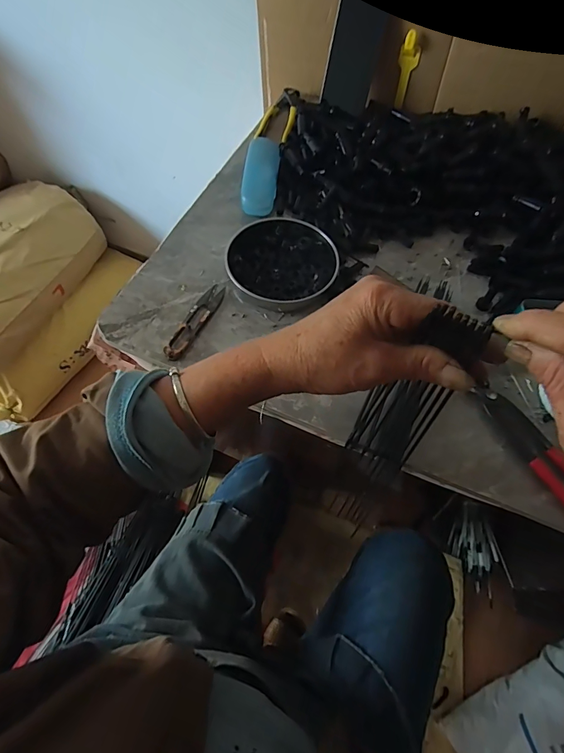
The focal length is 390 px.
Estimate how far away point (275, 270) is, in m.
0.48
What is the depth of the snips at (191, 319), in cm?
46.4
